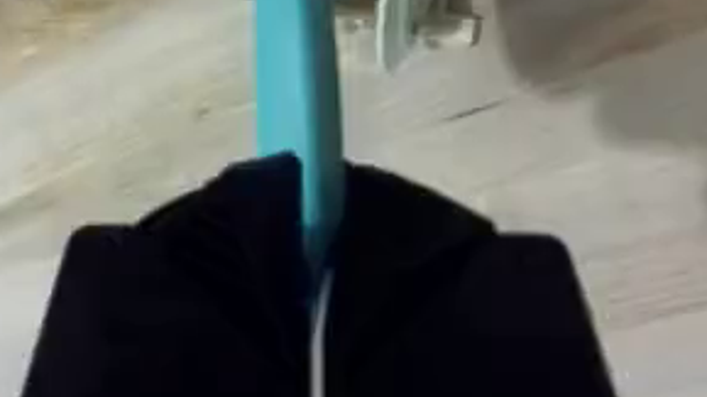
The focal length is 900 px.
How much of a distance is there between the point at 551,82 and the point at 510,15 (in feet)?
0.139

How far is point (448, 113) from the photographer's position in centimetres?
51.0

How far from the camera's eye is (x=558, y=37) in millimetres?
479

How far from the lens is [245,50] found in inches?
21.61

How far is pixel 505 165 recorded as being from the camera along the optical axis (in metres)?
0.503

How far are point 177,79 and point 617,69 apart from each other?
10.73 inches

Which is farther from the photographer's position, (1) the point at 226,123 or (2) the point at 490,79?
(1) the point at 226,123

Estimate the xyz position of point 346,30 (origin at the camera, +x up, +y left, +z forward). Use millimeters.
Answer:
(99, 5, 522)

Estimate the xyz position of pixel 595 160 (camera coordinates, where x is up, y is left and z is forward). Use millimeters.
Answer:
(21, -129, 485)

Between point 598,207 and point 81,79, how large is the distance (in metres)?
0.348

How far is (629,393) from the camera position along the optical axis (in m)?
0.503

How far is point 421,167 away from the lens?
1.710ft

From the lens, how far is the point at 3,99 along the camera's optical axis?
631 mm

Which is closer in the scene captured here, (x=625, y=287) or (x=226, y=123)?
(x=625, y=287)

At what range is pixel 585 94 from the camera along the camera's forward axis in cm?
48.0

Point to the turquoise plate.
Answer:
[302,55]

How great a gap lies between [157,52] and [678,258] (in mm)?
336
